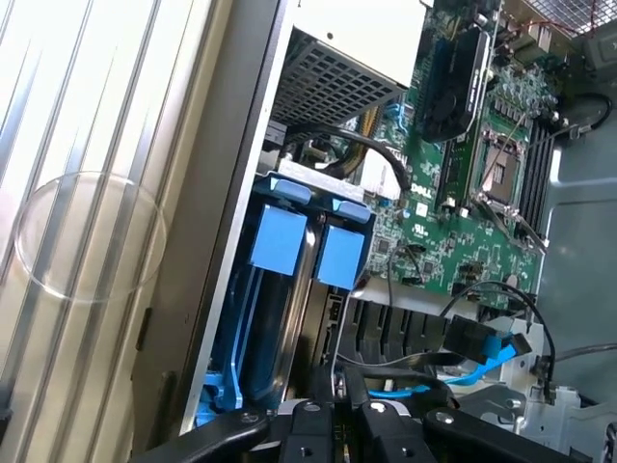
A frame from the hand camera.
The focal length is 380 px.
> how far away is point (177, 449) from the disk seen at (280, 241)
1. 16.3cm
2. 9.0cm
2.
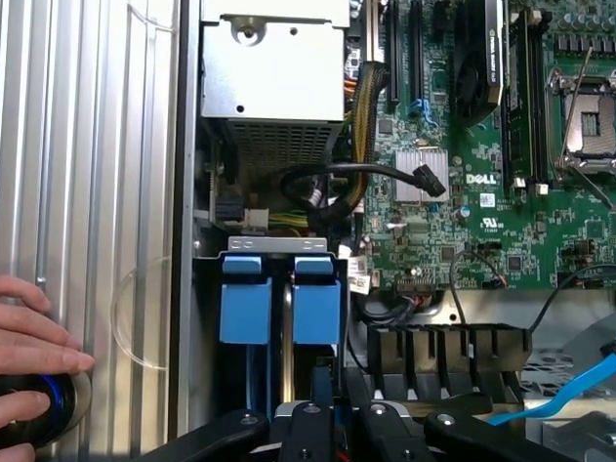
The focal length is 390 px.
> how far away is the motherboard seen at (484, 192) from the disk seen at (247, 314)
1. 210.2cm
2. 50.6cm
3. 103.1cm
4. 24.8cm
4.
